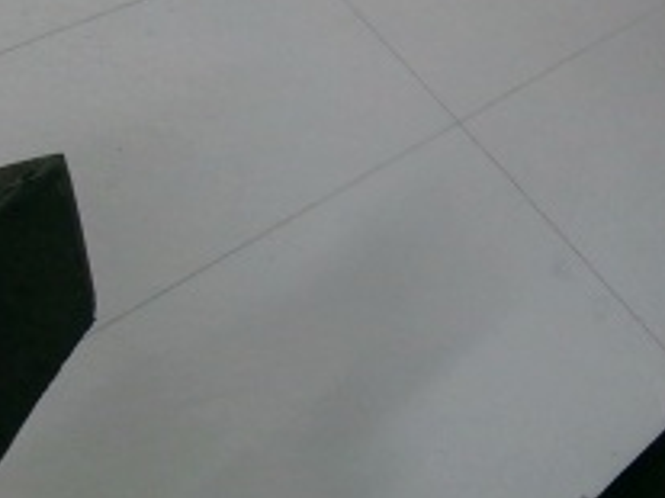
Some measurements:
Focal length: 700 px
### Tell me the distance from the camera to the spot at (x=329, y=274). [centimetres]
19.3 cm.

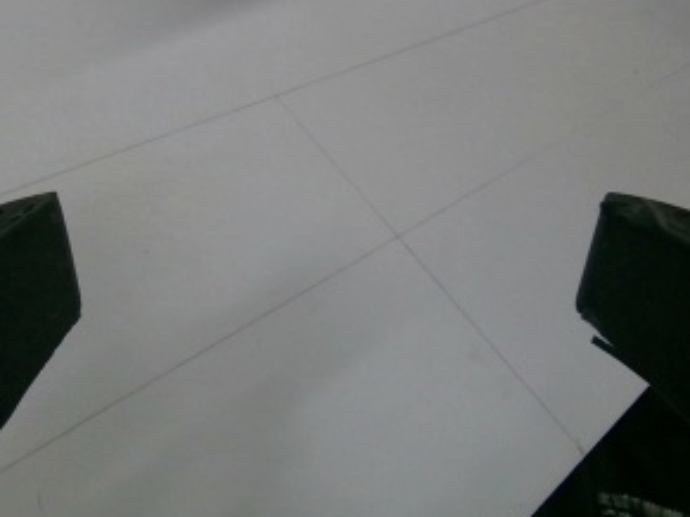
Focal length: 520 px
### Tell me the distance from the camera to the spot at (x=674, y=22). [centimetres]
39.6 cm.

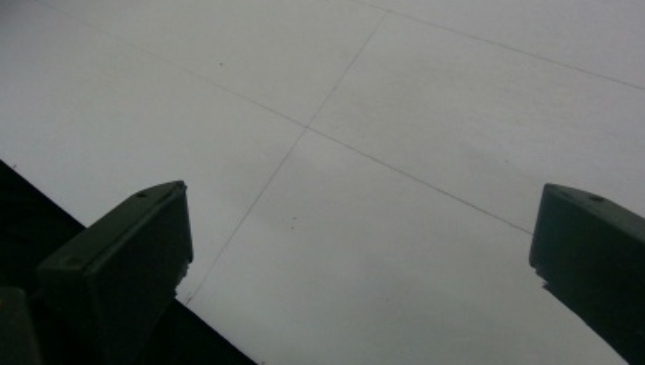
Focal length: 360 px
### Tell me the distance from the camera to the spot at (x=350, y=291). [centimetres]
16.4 cm.

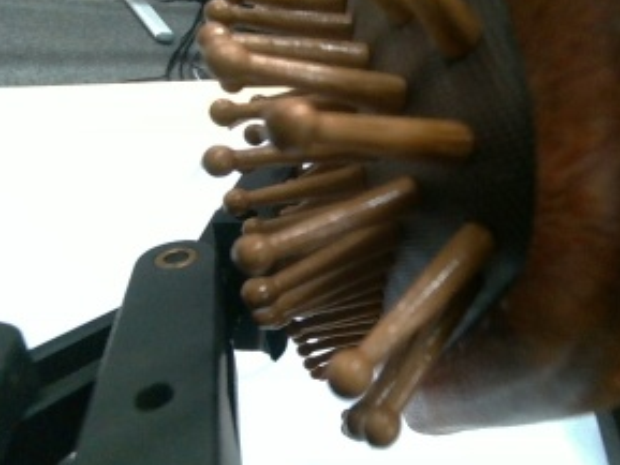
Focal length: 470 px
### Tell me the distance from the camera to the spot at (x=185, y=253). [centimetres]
9.0 cm.

